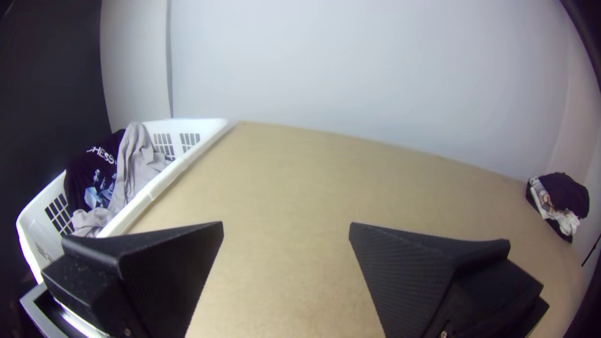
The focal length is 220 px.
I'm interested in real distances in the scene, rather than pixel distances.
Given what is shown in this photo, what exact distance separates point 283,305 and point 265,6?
0.723 m

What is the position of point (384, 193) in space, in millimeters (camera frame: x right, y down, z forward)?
(174, 36, 348)

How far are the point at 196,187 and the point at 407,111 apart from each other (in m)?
0.615

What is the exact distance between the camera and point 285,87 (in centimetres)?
64.1

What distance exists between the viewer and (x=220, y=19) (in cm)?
56.1

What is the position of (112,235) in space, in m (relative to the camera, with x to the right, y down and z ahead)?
(-0.221, 0.079, 0.202)

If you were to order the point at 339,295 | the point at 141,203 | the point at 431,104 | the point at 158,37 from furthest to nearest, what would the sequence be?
the point at 158,37 > the point at 431,104 > the point at 141,203 > the point at 339,295

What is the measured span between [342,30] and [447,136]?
48.0 cm

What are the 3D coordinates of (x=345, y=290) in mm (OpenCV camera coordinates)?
(64, 124, 199)

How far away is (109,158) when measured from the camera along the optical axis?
0.491m

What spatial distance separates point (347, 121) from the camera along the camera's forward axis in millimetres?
646

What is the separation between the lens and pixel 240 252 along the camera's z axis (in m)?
0.236

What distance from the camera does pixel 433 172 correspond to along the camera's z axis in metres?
0.431

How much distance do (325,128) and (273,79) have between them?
227 mm

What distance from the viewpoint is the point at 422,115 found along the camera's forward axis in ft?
1.847

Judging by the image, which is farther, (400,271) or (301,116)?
(301,116)

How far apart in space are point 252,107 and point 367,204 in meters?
0.525

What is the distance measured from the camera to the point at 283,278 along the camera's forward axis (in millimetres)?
210

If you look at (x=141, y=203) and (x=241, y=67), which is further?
(x=241, y=67)

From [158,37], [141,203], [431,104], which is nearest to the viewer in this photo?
[141,203]

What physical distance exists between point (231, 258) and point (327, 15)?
2.085 feet

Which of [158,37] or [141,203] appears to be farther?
[158,37]

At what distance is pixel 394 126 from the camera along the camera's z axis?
0.609 metres
